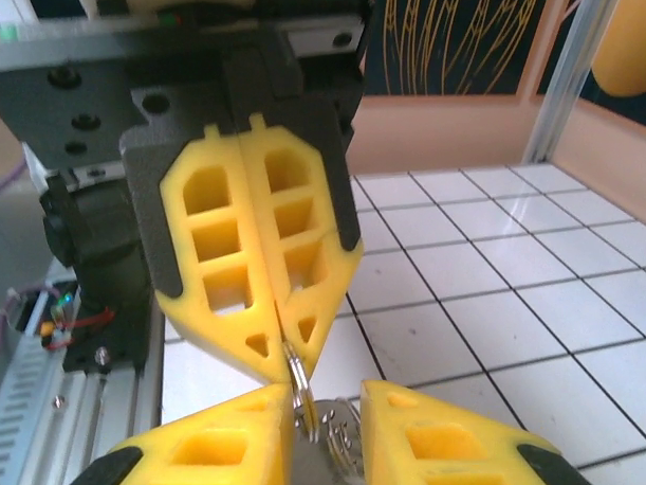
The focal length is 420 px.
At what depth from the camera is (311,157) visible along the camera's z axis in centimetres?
10.3

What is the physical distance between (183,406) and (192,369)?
38mm

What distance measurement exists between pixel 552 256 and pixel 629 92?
13.95 inches

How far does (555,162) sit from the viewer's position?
0.845 m

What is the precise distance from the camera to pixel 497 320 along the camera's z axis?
1.503 feet

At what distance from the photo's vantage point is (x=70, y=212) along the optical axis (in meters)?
0.338

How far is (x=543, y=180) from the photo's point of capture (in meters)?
0.747

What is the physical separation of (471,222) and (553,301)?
0.170m

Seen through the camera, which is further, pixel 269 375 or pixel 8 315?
pixel 8 315

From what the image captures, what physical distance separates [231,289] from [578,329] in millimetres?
470

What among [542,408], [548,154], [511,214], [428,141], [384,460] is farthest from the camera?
[548,154]

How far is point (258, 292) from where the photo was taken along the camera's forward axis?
0.318 ft

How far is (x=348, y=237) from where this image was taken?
0.105 meters

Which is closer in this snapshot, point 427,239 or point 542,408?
point 542,408

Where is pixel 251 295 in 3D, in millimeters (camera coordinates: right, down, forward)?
(-17, 13, 99)

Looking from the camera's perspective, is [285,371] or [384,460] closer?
[384,460]

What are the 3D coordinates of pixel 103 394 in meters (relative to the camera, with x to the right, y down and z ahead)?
(-0.193, 0.133, 0.359)

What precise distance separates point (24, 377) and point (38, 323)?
0.069 m

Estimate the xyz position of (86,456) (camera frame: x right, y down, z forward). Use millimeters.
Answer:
(-183, 165, 314)

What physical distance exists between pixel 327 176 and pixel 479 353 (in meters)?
0.374

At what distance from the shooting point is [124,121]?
0.361 feet

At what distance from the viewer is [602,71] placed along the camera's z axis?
2.399ft

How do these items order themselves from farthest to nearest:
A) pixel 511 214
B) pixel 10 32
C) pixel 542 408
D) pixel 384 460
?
pixel 511 214
pixel 542 408
pixel 10 32
pixel 384 460
